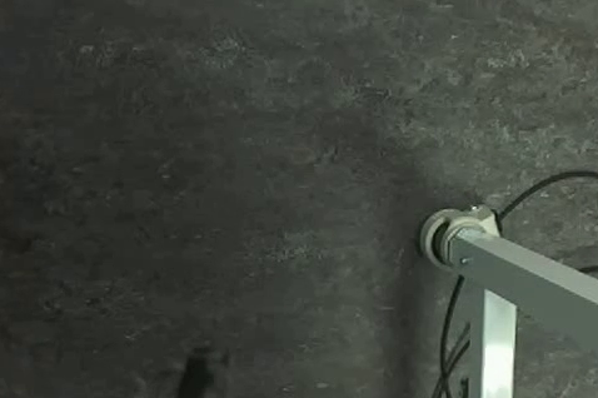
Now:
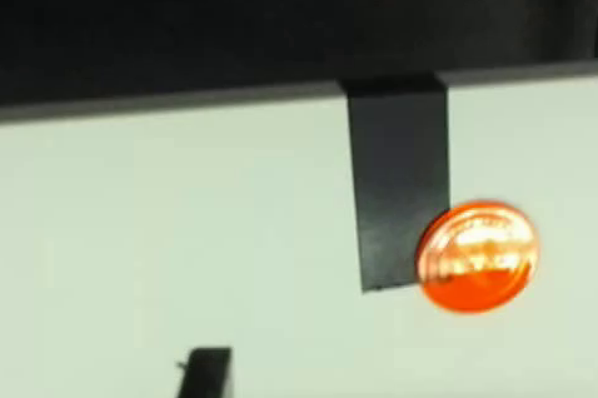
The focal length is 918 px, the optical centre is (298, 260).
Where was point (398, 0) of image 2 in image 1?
[255, 321]
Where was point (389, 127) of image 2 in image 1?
out of view
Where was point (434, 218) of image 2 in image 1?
out of view
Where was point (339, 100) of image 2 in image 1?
out of view
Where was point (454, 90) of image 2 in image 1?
out of view
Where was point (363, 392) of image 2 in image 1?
out of view
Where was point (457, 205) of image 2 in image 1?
out of view
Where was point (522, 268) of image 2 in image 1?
out of view
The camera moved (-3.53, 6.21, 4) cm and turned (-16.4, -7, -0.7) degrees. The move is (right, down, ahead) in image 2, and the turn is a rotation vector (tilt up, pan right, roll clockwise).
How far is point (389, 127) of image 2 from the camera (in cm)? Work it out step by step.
Same point in image 1: out of view, so can't triangulate
Depth by eye ~ 45.3 cm
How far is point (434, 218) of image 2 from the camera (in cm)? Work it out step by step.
Same point in image 1: out of view, so can't triangulate
Depth by eye ~ 48.2 cm
